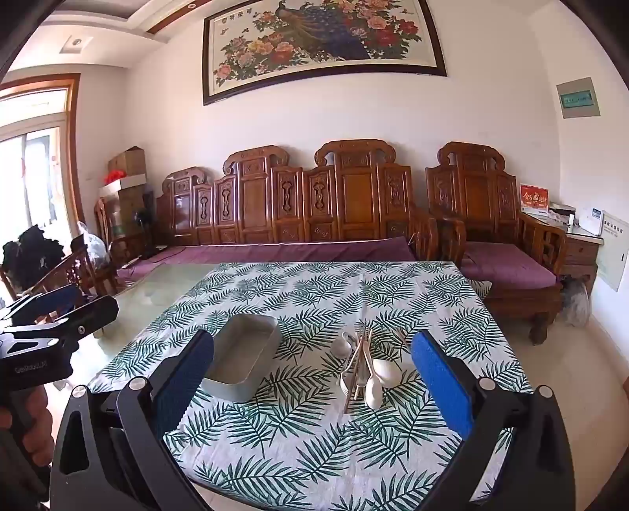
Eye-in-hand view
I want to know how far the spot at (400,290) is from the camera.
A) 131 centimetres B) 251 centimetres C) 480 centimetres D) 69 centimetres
D
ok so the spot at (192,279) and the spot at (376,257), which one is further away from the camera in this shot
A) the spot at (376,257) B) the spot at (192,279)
A
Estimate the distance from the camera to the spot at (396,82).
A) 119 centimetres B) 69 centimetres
A
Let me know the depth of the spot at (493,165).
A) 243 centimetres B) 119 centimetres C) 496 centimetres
B
